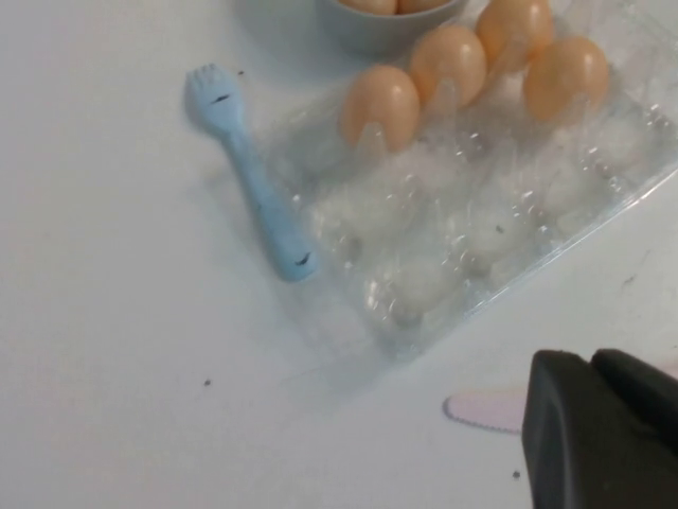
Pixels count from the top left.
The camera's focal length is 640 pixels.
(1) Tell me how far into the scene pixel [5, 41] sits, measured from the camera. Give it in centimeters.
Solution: ~45.2cm.
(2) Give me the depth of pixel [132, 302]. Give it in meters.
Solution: ~0.369m.
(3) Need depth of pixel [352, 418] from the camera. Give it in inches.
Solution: ~13.4in.
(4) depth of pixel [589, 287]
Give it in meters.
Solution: ~0.356m.
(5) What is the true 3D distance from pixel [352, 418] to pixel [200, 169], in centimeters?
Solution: ~17.9cm.
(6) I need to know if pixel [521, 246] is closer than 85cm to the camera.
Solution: Yes.
